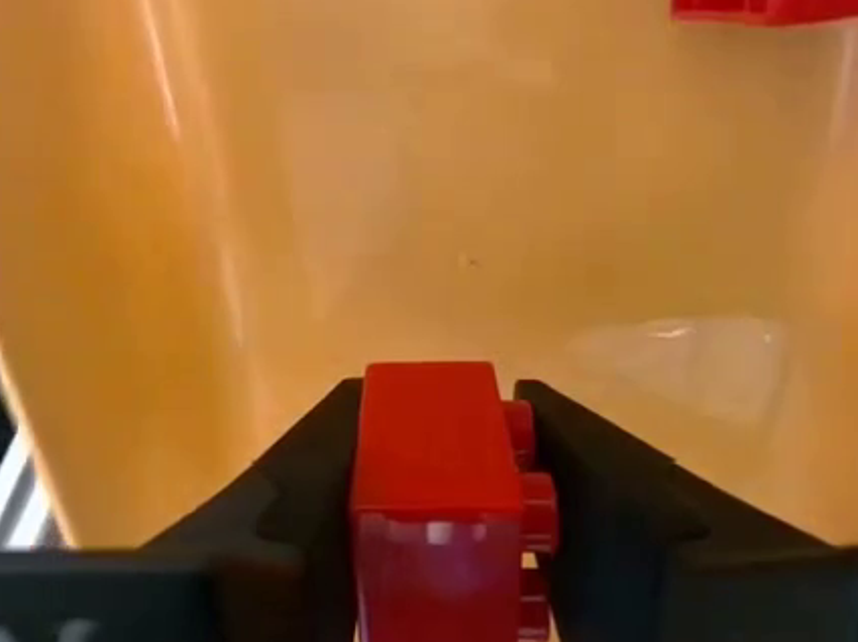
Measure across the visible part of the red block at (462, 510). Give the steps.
Actual size ~ 2.2 cm
Edge pixels: (352, 510), (554, 510)
Size in the image = 554 - 352 = 202 px
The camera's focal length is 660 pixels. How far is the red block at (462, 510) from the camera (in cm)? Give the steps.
Distance from the camera = focal length * actual size / size in the image = 660 * 2.2 / 202 = 7.2 cm
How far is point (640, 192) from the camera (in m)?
0.111
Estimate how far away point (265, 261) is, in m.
0.154
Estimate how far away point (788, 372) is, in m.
0.112
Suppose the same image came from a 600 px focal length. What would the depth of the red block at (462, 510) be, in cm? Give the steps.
Distance from the camera = focal length * actual size / size in the image = 600 * 2.2 / 202 = 6.5 cm
